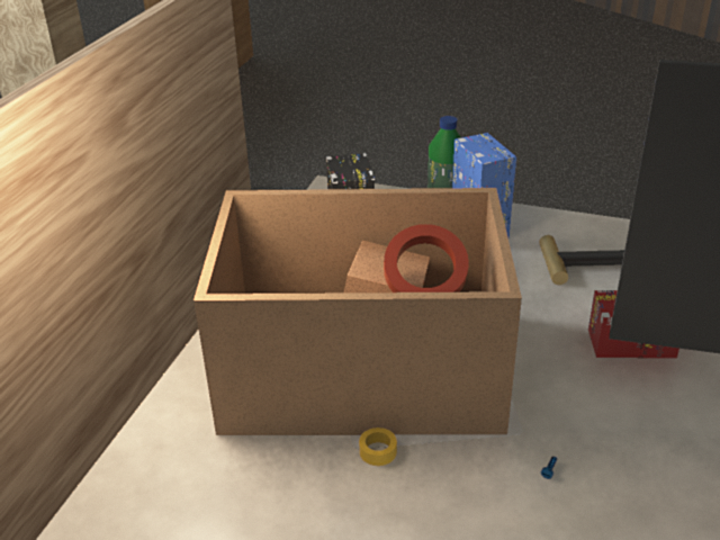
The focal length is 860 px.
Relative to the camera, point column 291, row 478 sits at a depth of 106.3 cm.
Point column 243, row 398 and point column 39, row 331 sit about 32.4 cm from each other.
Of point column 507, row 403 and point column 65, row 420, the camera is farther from point column 65, row 420.
